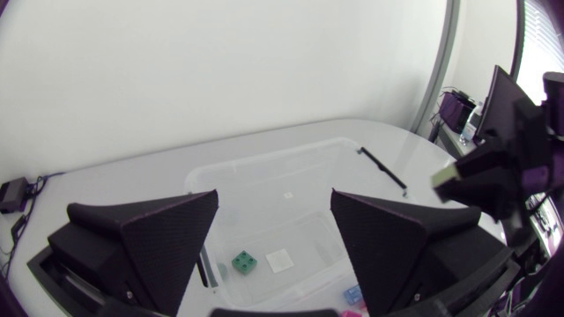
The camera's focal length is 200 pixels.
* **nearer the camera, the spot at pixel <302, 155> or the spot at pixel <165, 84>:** The spot at pixel <302, 155>
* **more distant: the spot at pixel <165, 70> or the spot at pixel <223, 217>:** The spot at pixel <165, 70>
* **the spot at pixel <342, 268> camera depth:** 6in
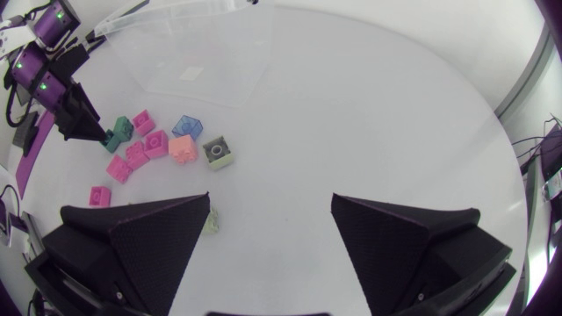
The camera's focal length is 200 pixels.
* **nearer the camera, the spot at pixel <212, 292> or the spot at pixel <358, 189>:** The spot at pixel <212, 292>
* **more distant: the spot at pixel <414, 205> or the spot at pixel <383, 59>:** The spot at pixel <383, 59>
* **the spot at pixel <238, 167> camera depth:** 10in
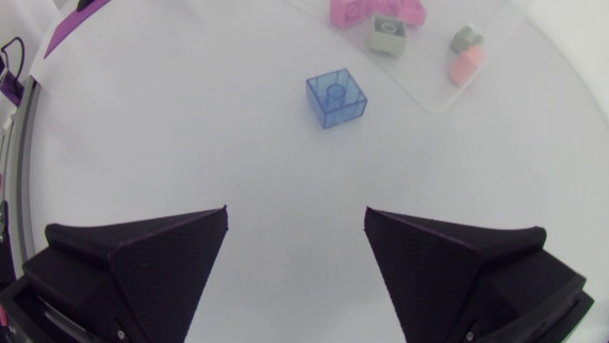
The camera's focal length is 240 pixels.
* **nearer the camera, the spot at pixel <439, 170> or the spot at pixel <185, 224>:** The spot at pixel <185, 224>
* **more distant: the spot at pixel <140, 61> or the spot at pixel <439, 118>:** The spot at pixel <140, 61>
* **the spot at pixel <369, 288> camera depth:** 5in
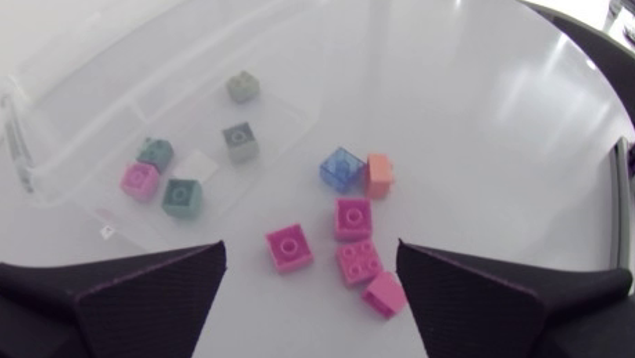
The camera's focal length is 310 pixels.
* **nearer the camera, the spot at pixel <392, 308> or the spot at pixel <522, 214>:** The spot at pixel <392, 308>
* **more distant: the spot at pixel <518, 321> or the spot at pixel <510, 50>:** The spot at pixel <510, 50>
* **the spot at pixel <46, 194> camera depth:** 4in
